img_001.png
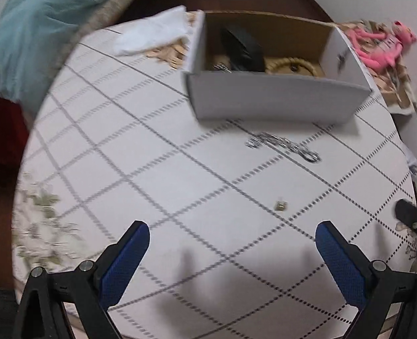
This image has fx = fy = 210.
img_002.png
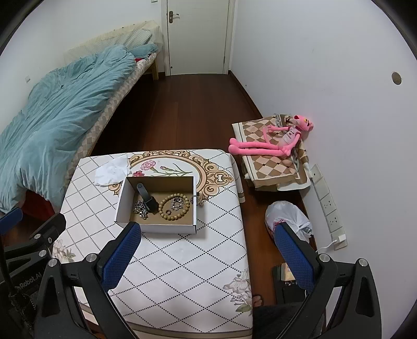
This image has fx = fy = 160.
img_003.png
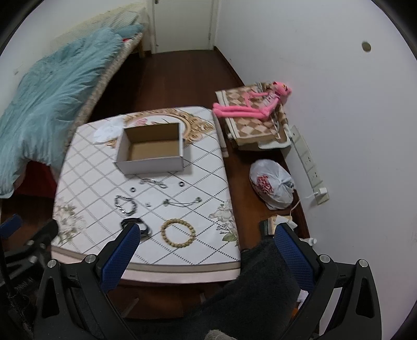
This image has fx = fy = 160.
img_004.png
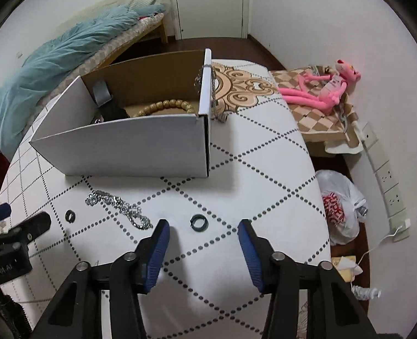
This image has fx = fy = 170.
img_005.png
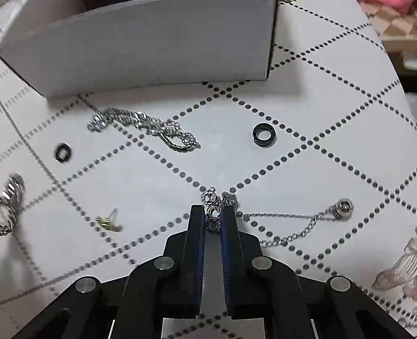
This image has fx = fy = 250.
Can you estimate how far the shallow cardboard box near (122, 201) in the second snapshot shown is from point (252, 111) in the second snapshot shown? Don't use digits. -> fifty-eight inches
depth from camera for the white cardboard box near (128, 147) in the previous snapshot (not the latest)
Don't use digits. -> four inches
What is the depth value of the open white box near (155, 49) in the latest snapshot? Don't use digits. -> five inches
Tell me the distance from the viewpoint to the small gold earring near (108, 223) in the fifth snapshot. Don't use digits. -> five inches
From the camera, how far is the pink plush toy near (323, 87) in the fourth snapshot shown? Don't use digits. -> twenty-one inches
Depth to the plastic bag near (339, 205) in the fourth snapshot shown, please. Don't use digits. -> fifteen inches
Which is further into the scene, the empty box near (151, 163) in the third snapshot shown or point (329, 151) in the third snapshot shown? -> point (329, 151) in the third snapshot shown
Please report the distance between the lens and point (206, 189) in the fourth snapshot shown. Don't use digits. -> six inches
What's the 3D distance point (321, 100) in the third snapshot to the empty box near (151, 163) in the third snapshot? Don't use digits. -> twenty-nine inches
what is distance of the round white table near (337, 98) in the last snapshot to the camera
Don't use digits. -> six inches
